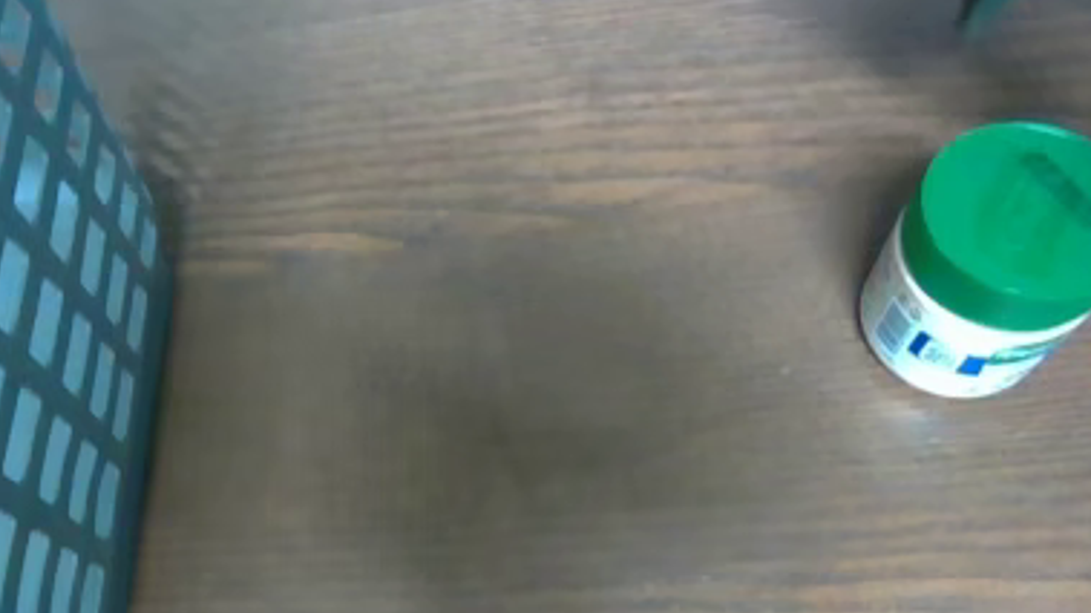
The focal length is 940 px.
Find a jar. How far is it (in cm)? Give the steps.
Position in the image: (1014, 240)
Endpoints: (918, 189), (1075, 329)
Apparent size = √((1075 − 918)² + (329 − 189)²) = 210 px
Physical size ≈ 6.5 cm
Depth = focal length × physical size ÷ apparent size = 940 × 6.5 ÷ 210 = 29.1 cm
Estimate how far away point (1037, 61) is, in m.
0.409
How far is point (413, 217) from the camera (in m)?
0.421
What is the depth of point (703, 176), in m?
0.409
